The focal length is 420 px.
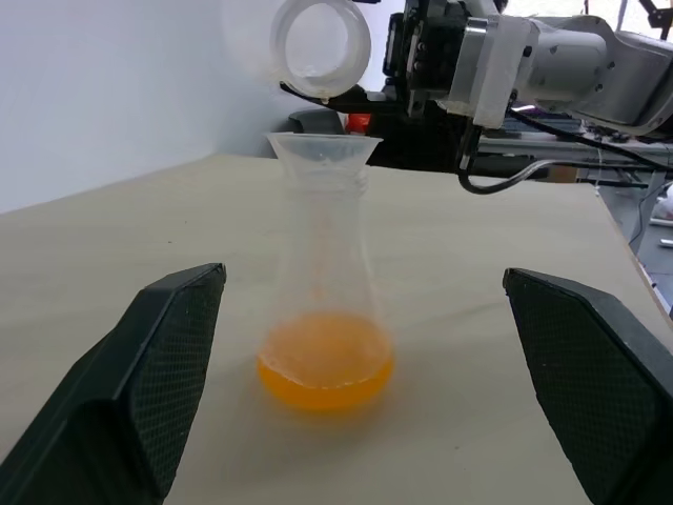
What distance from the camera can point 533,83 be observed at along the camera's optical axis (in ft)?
0.805

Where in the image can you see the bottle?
[325, 264]

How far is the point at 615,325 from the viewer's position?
0.219ft

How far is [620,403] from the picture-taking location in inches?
2.50

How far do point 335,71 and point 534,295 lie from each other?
0.621ft

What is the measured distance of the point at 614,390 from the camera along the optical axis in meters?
0.065

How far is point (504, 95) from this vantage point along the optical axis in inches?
8.69

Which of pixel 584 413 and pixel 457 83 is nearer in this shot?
pixel 584 413

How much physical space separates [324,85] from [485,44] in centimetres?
8.9

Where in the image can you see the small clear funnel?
(323,153)

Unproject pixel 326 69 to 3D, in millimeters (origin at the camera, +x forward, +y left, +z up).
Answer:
(233, 6, 104)

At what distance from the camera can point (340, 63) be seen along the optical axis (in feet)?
0.764

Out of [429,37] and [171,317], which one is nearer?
[171,317]

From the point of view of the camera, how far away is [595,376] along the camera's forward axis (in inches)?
2.70

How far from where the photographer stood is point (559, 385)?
0.079m

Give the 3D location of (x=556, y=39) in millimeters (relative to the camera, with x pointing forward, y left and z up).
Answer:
(238, -127, 125)

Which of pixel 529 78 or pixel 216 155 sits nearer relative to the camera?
pixel 529 78

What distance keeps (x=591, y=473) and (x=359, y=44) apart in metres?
0.223
